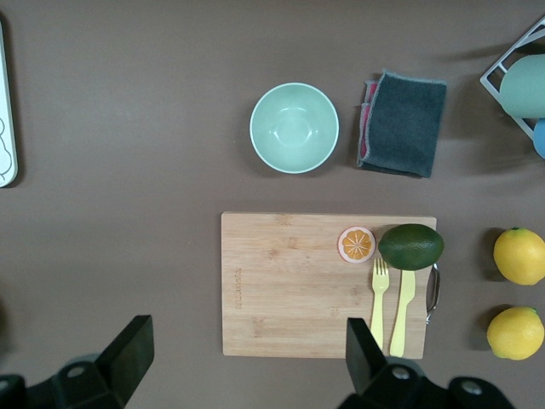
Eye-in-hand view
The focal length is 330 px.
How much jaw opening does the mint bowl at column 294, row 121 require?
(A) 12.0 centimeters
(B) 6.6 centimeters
A
